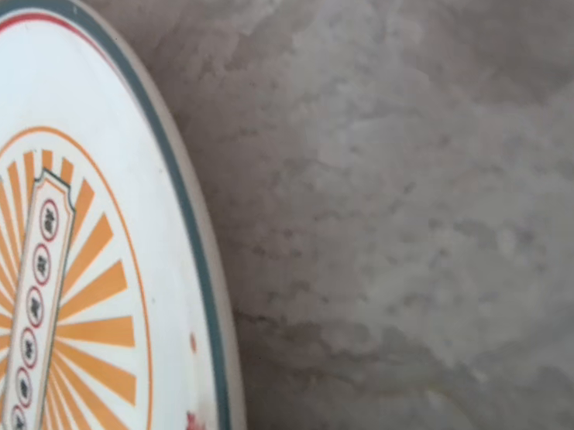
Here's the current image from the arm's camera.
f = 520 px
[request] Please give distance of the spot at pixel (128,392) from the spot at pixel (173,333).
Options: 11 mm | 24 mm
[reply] 24 mm
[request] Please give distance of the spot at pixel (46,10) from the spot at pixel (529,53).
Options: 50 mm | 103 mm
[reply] 103 mm
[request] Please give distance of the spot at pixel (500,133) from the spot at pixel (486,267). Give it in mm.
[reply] 17 mm
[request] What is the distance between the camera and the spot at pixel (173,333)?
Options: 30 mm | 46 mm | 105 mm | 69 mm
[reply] 105 mm
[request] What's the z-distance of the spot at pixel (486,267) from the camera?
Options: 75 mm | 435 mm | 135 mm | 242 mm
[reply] 75 mm
